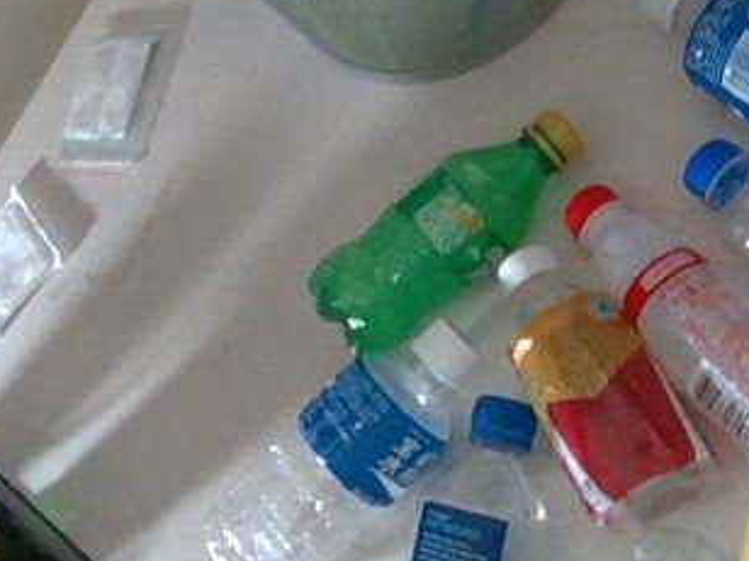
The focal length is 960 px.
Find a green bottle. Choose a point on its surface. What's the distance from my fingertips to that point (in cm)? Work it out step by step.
Where the fingertips would meet: at (363, 520), depth ≈ 9.4 cm
Green bottle: at (385, 282), depth ≈ 48.9 cm
Forward = object depth - fingertip depth = 48.9 - 9.4 = 39.5 cm
Right of the fingertips ≈ 1.7 cm
Down from the fingertips ≈ 1.9 cm
Total distance = √(forward² + right² + down²) = √(39.5² + 1.7² + 1.9²) = 39.6 cm
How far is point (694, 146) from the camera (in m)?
0.488
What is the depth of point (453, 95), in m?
0.578
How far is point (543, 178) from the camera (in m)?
0.496
